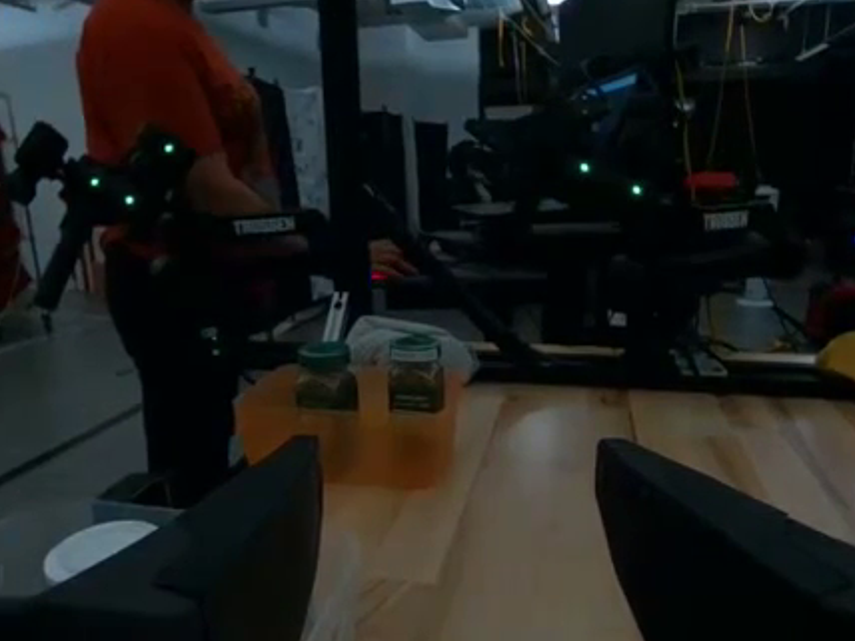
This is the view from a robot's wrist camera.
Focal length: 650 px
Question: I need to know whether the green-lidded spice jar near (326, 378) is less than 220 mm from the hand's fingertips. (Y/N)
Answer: N

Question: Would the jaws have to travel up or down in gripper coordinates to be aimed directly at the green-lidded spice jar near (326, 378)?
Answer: down

